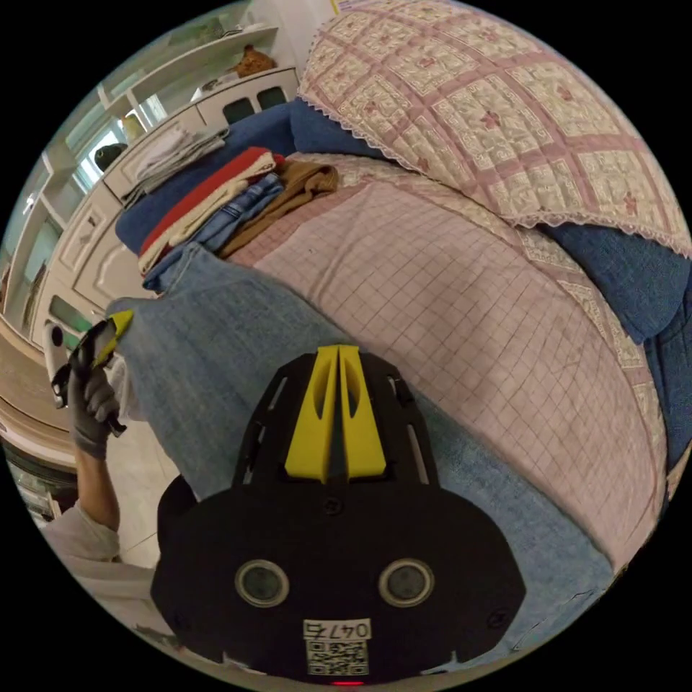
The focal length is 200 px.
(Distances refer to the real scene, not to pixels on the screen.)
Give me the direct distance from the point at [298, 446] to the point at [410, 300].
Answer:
143 millimetres
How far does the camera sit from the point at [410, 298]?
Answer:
164 millimetres
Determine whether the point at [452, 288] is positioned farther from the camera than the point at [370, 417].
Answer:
yes
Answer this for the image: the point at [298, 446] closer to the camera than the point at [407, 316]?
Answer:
yes
